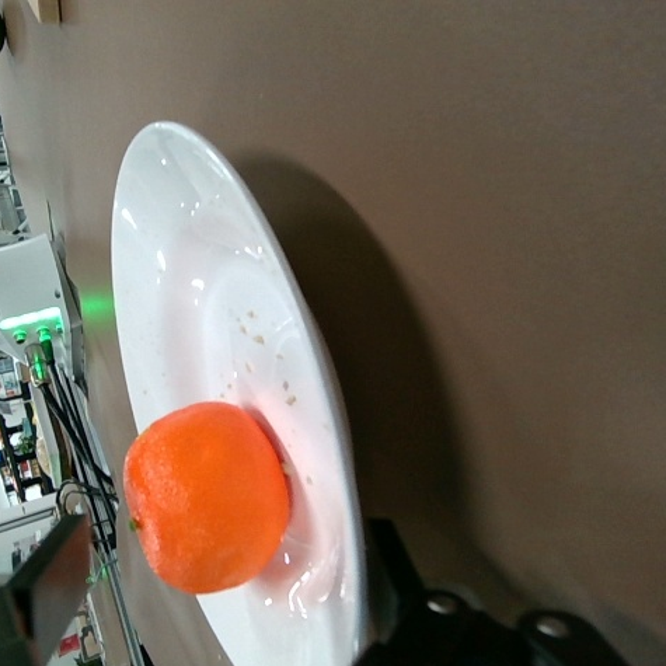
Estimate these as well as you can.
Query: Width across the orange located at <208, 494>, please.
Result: I'd put it at 6.3 centimeters.
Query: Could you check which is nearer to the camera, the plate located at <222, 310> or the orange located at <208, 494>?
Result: Should be the orange.
